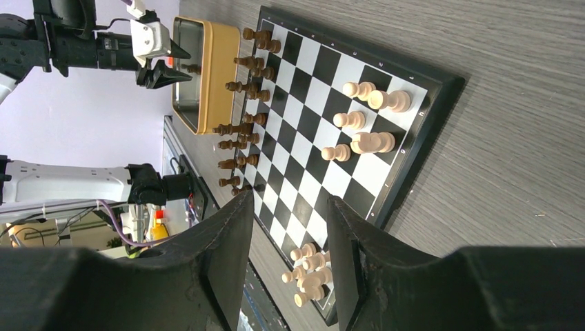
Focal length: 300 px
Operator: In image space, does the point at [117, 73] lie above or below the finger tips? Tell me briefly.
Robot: The point at [117, 73] appears above the finger tips in the shot.
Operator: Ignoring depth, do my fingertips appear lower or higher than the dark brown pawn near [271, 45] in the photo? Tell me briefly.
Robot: In the photo, the fingertips appear lower than the dark brown pawn near [271, 45].
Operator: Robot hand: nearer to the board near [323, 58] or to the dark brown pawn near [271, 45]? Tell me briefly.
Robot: That's the board.
